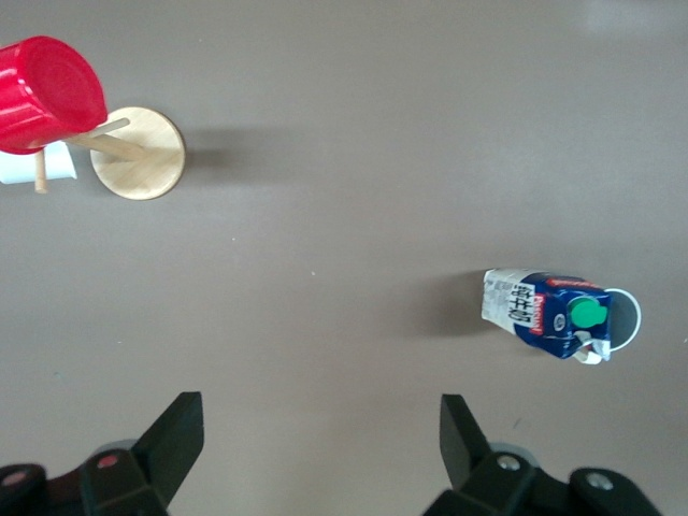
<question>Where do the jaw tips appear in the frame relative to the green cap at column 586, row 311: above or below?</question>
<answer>Below.</answer>
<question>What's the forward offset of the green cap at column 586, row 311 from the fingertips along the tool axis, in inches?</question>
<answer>Around 10.3 in.</answer>
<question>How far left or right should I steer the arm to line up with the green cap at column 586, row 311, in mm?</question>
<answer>Right: 255 mm.</answer>
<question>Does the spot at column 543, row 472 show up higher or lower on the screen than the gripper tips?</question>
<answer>Lower.</answer>
